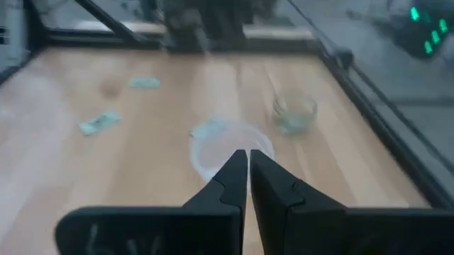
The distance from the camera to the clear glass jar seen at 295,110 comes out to thirty-nine centimetres.
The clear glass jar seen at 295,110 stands four centimetres high.
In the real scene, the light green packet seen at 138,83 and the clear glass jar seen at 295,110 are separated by thirty-three centimetres, point to point.
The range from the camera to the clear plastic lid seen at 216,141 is thirty-three centimetres.
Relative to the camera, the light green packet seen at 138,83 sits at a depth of forty-nine centimetres.
